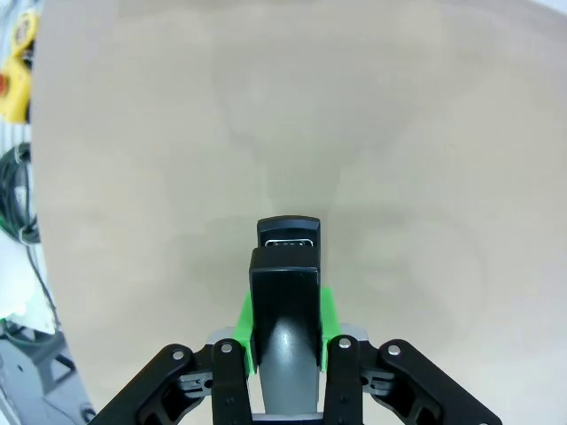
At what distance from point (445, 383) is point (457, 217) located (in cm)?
14.6

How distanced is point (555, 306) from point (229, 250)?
0.924 feet

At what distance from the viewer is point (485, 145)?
18.3cm

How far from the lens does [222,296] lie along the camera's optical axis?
22.6 centimetres

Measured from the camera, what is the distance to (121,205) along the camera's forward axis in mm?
219

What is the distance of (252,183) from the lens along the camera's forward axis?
205 mm

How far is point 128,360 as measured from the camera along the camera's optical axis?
253 millimetres

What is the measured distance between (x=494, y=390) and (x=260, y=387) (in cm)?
22.0

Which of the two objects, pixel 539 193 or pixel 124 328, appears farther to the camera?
pixel 124 328

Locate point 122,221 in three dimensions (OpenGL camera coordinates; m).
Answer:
(-0.121, -0.002, -0.222)

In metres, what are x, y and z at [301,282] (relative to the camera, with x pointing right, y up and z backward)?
(0.007, -0.024, -0.120)

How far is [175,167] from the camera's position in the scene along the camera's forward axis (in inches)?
8.21

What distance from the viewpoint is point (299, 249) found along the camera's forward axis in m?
0.131

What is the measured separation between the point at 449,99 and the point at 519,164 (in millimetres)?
71

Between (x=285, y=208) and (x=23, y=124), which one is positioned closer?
(x=285, y=208)

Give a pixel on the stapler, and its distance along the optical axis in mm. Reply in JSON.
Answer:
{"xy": [285, 283], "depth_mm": 120}

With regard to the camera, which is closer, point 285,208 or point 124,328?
point 285,208

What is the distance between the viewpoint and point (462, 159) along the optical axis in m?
0.187
